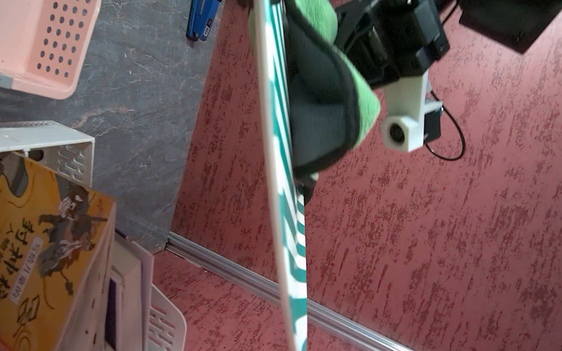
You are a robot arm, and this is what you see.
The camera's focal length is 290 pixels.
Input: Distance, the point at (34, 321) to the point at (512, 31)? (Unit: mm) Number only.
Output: 468
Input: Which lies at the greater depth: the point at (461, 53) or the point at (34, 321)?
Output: point at (461, 53)
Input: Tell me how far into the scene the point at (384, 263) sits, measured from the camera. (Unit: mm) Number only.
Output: 685
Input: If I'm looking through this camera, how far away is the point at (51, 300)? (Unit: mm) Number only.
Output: 249
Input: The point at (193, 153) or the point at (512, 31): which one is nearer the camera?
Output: point at (512, 31)
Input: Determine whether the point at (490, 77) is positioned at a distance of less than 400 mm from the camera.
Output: no
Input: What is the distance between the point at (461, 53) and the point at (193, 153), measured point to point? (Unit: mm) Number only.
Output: 686
